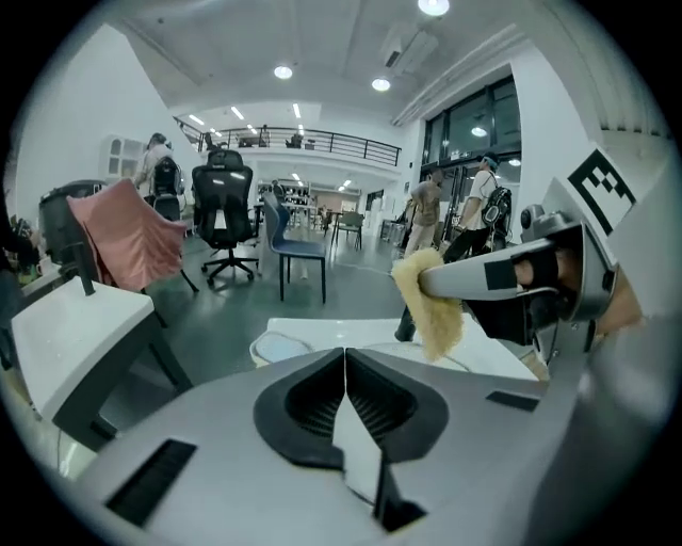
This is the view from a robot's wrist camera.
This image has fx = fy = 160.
What's the range from the camera to the desk at 351,333, in feet? Use a full sentence.
The desk at 351,333 appears at a camera distance of 1.1 ft.
Estimate the distance between the camera and the surface at 328,269. In feet, please. Use a full sentence.
The surface at 328,269 lies at roughly 6.5 ft from the camera.
Out of the surface at 221,287 and the surface at 361,343, which one is the farther away? Use a full sentence.
Of the pair the surface at 221,287 and the surface at 361,343, the one farther out is the surface at 221,287.
what's the real distance the surface at 375,193 to the desk at 351,333
In feet, please. Use a full sentence.
A straight line from the surface at 375,193 to the desk at 351,333 would be 18.1 ft long.
what is distance between the surface at 346,252 and the surface at 328,269
In feet, please. Use a full sentence.
From the surface at 346,252 to the surface at 328,269 it is 3.2 ft.
